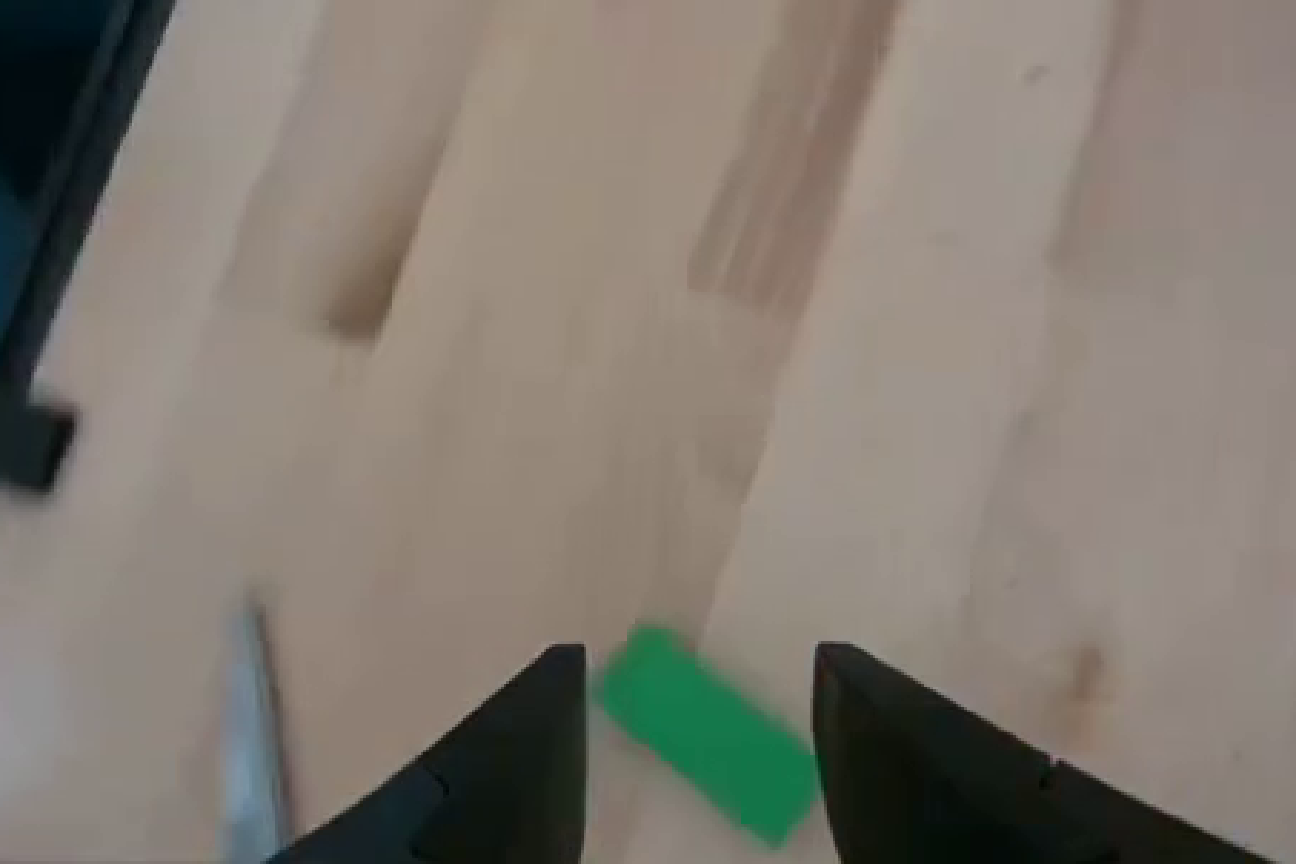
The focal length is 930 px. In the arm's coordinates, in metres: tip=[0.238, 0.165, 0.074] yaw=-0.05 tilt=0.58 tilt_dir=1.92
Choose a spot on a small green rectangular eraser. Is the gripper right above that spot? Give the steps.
Small green rectangular eraser: at (728, 745)
Where the gripper would land: (759, 673)
Offset right in the image ≈ -0.006 m
Offset up in the image ≈ -0.013 m
Image right, in the arm's axes = (cos(yaw), sin(yaw)) = (cos(-0.05), sin(-0.05)) = (0.999, -0.050)
Image up, in the arm's axes = (-sin(yaw), cos(yaw)) = (0.050, 0.999)
Move = offset right × image right + offset up × image up = -0.006 × (0.999, -0.050) + (-0.013) × (0.050, 0.999) = (-0.007, -0.013) m
New position = tip + move = (0.238, 0.165) + (-0.007, -0.013) = (0.231, 0.152) m
Length of the move = √((-0.007)² + (-0.013)²) = 0.015 m
Lined up (within 0.02 m)? 0.015 < 0.02, so yes
